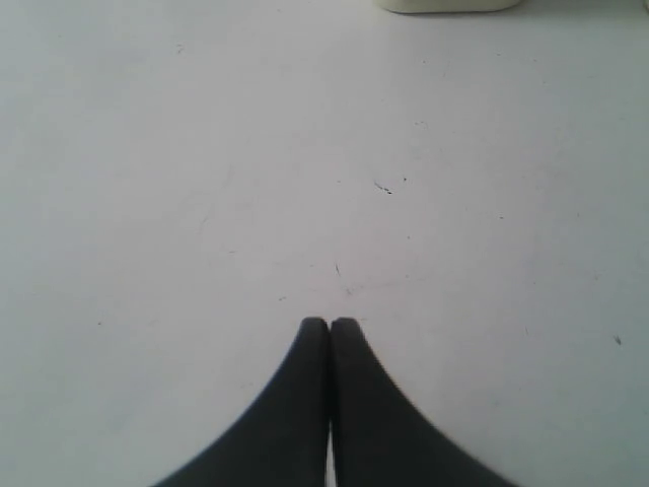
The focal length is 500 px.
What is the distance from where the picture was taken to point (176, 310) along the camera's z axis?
10.84 inches

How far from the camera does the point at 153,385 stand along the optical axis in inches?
9.75

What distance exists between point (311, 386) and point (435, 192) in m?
0.26

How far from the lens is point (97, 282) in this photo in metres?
0.29

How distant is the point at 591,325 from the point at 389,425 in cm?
22.7

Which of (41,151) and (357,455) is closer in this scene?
(357,455)

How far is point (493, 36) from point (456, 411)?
34.4cm

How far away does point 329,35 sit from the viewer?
46.2 centimetres

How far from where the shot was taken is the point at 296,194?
12.93 inches

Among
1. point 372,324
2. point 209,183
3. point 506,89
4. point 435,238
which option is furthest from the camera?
point 506,89

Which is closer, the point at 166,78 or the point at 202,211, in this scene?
the point at 202,211

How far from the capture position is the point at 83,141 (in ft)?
1.23

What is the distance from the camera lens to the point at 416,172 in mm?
337

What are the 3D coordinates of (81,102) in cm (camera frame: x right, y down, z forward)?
(-19.4, -9.5, 40.6)

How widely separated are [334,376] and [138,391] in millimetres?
188

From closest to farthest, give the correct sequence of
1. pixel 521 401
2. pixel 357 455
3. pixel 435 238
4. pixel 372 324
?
pixel 357 455 < pixel 521 401 < pixel 372 324 < pixel 435 238

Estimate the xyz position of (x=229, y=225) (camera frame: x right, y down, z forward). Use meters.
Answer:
(-0.058, 0.003, 0.313)

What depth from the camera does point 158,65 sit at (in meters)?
0.44

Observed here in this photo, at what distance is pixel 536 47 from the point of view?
1.417ft

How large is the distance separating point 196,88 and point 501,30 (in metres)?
0.28

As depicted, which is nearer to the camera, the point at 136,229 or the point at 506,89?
the point at 136,229

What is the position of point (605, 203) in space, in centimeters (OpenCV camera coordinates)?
(17.6, -1.1, 31.3)

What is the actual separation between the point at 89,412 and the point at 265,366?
8.5cm
